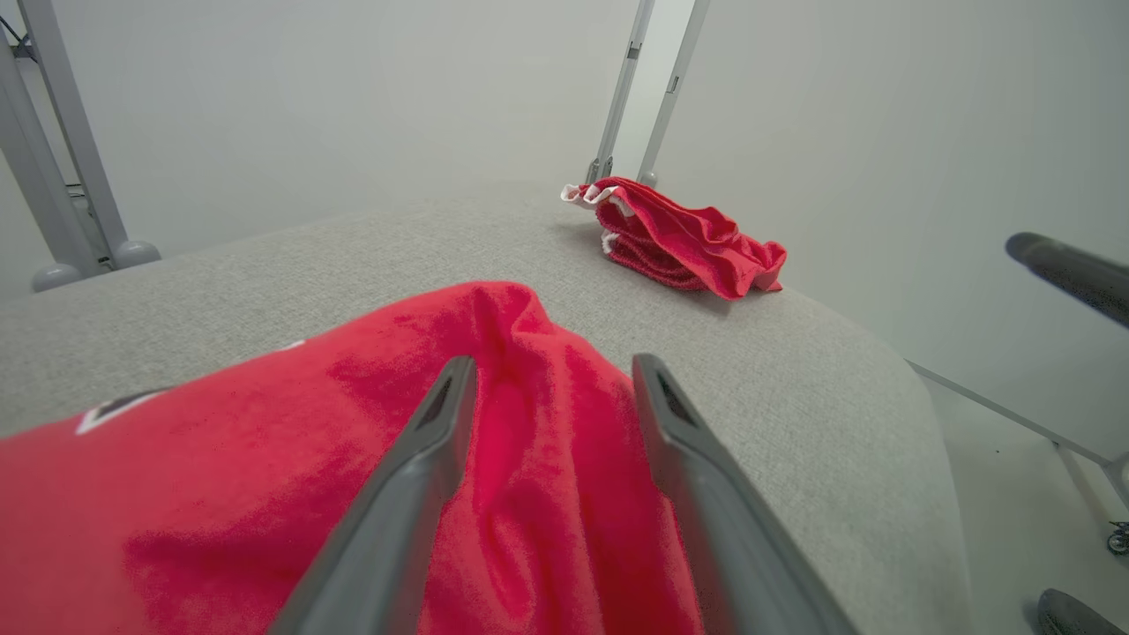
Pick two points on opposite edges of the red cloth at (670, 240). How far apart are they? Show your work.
True size ≈ 5.6 cm
Endpoints: (658, 280), (682, 207)
Size in the image = √((682 - 658)² + (280 - 207)²) = 77 px
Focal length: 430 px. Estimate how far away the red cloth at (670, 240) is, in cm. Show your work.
Depth = focal length · true size / size in the image = 430 · 5.6 / 77 = 31.3 cm
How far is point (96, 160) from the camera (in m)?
0.40
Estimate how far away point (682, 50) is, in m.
1.09
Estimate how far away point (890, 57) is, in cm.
71.8
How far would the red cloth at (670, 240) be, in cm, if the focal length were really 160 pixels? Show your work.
Depth = focal length · true size / size in the image = 160 · 5.6 / 77 = 11.6 cm
